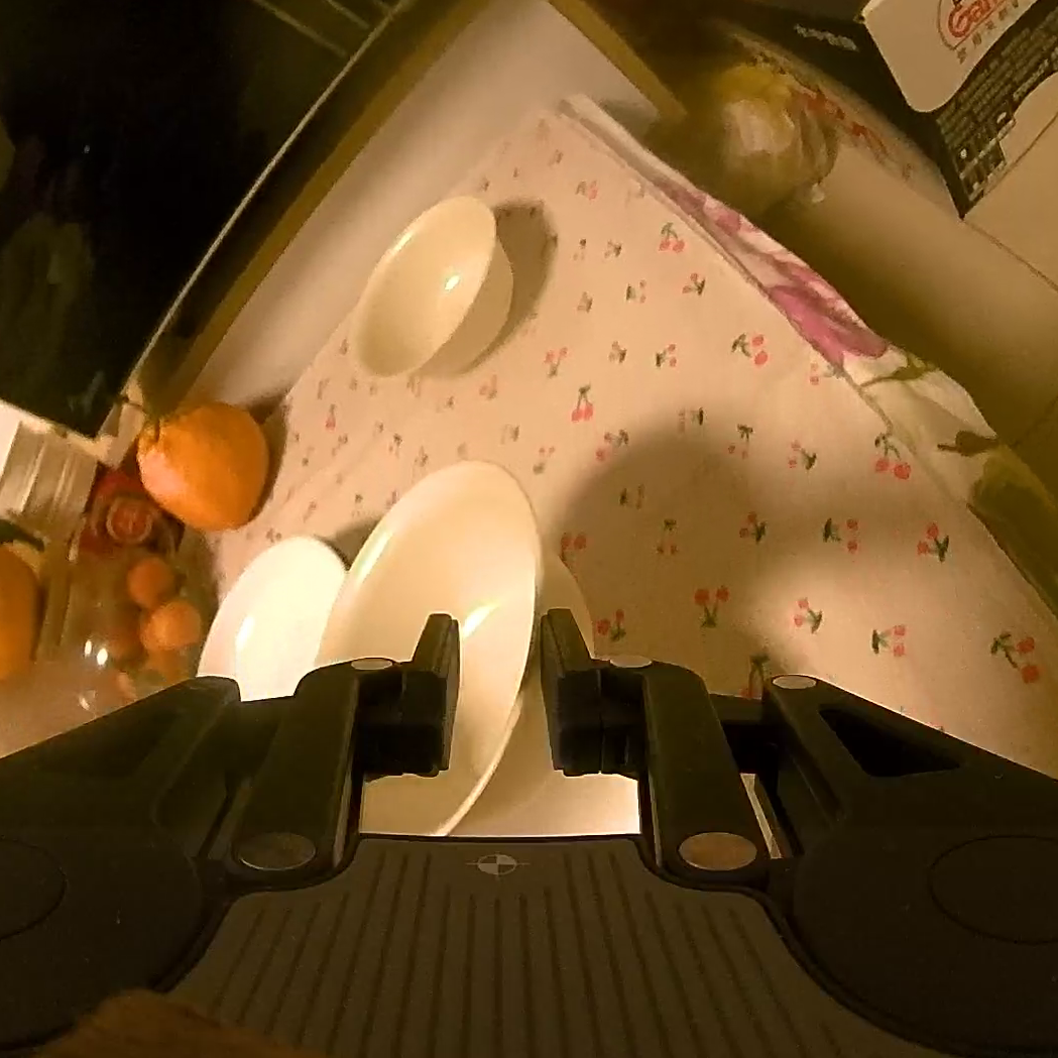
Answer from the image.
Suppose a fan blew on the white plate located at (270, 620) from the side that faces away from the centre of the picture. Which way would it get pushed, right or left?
right
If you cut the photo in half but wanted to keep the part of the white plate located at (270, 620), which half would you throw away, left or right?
right
